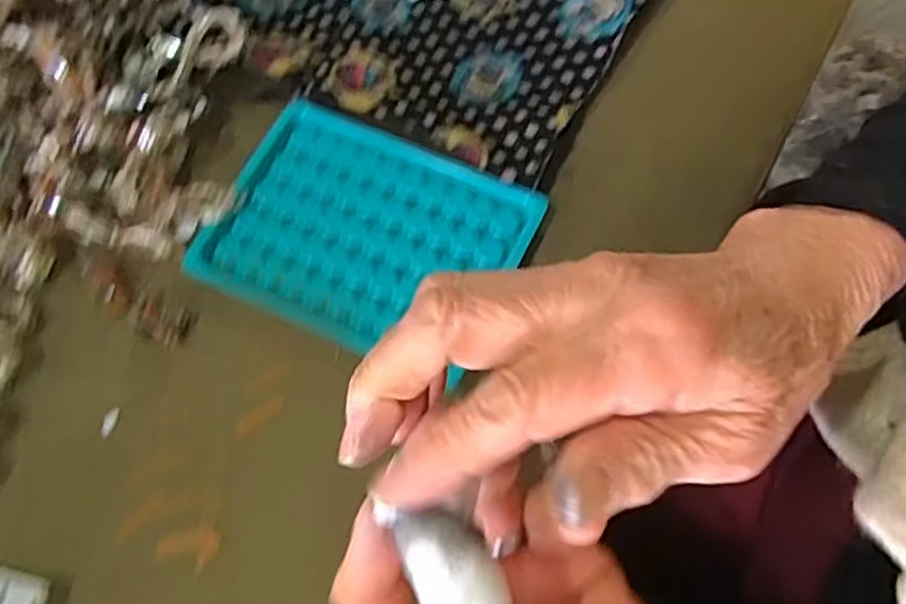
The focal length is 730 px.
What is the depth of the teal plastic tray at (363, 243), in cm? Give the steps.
Opposite edges: (257, 146), (518, 266)
Physical size ≈ 12.4 cm
Apparent size = √((518 - 257)² + (266 - 146)²) = 287 px
Distance = focal length · physical size / apparent size = 730 · 12.4 / 287 = 31.5 cm
